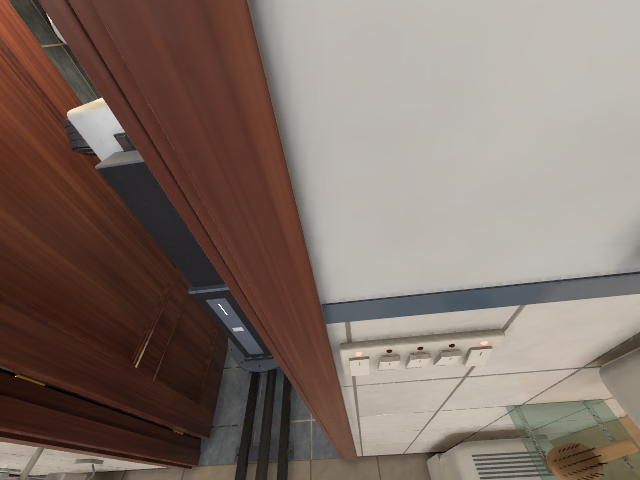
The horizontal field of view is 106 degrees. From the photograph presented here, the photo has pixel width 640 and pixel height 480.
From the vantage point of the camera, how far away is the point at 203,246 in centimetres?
19.6

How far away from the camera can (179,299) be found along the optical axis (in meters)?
1.247

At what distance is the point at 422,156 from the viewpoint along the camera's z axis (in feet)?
0.491

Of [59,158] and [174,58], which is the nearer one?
[174,58]

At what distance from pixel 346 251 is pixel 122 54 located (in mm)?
172

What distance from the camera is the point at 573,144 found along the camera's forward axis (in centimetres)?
14.8

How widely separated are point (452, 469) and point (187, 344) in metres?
1.252

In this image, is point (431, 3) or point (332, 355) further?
point (332, 355)

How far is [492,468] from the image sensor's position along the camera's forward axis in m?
0.734

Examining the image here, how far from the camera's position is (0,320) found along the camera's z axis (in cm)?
57.8

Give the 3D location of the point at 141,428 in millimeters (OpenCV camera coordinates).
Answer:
(-714, 754, 966)

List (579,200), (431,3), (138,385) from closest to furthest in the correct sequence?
(431,3) < (579,200) < (138,385)

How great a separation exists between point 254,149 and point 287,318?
0.593 feet

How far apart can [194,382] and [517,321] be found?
58.86 inches

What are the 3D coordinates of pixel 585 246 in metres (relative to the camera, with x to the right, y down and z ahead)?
(0.231, 0.006, 0.210)

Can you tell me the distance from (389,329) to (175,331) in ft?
4.102

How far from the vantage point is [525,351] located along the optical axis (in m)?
0.365

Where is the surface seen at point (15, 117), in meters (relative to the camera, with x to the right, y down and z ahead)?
(-0.855, -0.344, 0.678)

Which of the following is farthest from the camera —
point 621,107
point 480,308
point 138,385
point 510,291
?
point 138,385

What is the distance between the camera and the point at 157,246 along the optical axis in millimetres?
1162

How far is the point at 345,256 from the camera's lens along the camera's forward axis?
209mm

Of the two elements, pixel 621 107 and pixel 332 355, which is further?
pixel 332 355

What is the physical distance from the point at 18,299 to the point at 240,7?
3.084 ft
